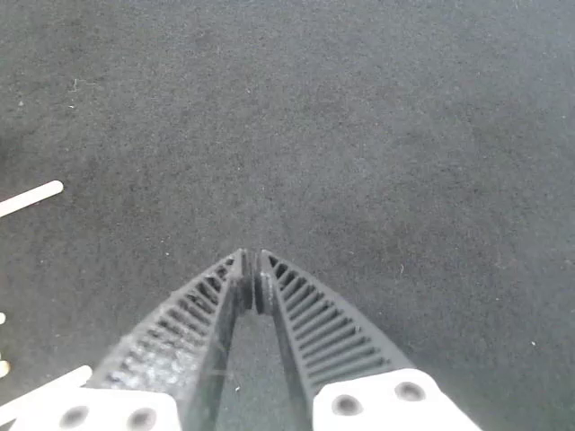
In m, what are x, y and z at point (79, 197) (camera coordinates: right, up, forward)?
(-0.098, 0.008, 0.184)

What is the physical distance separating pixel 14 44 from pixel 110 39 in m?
0.053

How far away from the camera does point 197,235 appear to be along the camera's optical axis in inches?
6.95

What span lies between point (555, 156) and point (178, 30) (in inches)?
7.70

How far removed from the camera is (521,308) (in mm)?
163

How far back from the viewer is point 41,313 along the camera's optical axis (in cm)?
16.7

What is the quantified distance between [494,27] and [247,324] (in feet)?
0.632

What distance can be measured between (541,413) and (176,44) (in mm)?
232

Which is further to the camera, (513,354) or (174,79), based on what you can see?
(174,79)

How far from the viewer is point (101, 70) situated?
20.7 cm

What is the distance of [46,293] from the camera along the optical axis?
170mm

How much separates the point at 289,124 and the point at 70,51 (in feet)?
0.406

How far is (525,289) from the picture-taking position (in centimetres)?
16.6

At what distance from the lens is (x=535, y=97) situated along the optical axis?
19.6 centimetres

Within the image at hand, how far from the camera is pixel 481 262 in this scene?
0.557 ft

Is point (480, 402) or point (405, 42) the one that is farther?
point (405, 42)

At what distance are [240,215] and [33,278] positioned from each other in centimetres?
9.1

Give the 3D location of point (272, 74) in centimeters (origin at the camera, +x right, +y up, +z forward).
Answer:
(-1.2, 7.1, 20.3)

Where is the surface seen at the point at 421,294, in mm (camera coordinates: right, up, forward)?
(51, -32, 166)

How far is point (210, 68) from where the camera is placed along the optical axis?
0.675 ft
